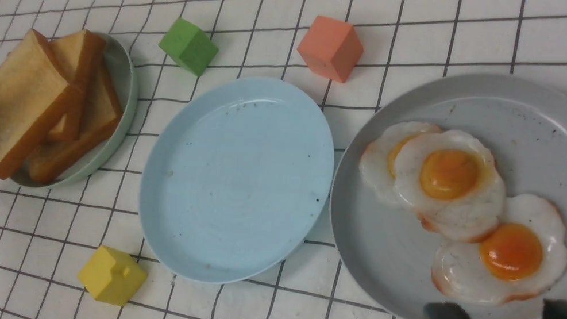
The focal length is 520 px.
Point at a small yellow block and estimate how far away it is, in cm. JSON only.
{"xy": [112, 276], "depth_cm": 43.5}
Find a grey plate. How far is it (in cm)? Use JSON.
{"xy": [544, 138], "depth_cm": 35.7}
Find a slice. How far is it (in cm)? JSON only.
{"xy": [29, 93], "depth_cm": 50.5}
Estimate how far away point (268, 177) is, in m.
0.441
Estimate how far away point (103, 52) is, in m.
0.552
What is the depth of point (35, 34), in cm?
53.3
